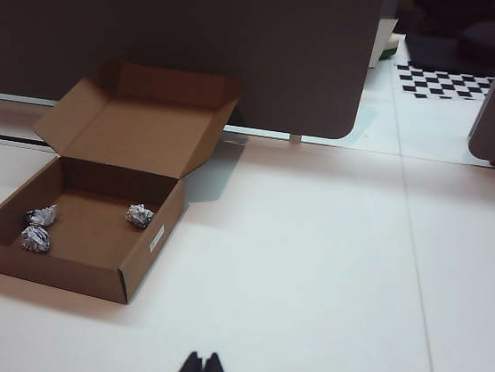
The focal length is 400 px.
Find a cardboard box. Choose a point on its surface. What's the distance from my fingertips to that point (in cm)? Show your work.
Where the fingertips would meet: pixel (205, 370), depth: about 9.6 cm
Cardboard box: pixel (134, 127), depth: about 67.1 cm
Ahead = object depth - fingertip depth = 67.1 - 9.6 = 57.5 cm
Right of the fingertips: about -17.1 cm
Down from the fingertips: about -17.9 cm
Total distance = sqrt(ahead^2 + right^2 + down^2) = sqrt(57.5^2 + (-17.1)^2 + (-17.9)^2) = 62.6 cm
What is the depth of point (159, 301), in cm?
50.0
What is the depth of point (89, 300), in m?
0.50
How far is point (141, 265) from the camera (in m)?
0.50
